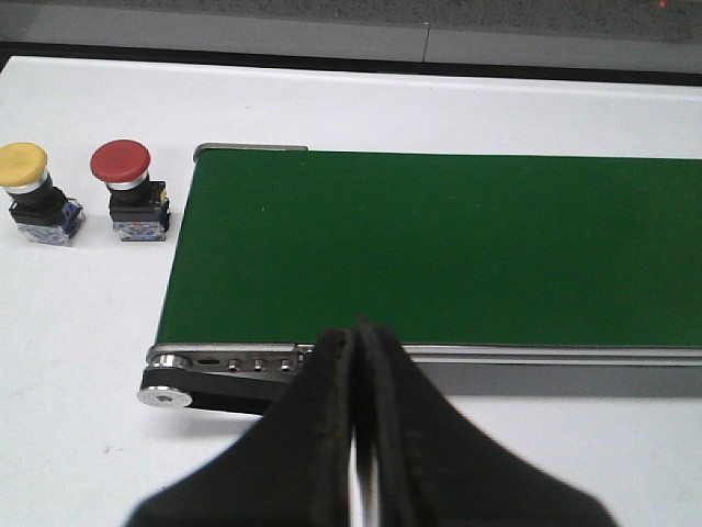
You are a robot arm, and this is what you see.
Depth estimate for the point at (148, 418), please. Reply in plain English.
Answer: Roughly 33.6 cm from the viewpoint.
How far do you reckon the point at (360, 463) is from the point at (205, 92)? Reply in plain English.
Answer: I get 47.3 cm.
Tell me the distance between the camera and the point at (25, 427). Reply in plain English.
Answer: Looks like 32.9 cm.
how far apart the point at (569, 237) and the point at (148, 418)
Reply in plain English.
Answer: About 28.9 cm.
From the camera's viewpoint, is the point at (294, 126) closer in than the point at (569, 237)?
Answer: No.
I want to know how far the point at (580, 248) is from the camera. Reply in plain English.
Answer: The depth is 34.3 cm.
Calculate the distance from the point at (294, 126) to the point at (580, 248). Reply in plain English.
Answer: About 27.6 cm, straight-line.
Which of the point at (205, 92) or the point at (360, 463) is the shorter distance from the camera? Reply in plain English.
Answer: Should be the point at (360, 463).
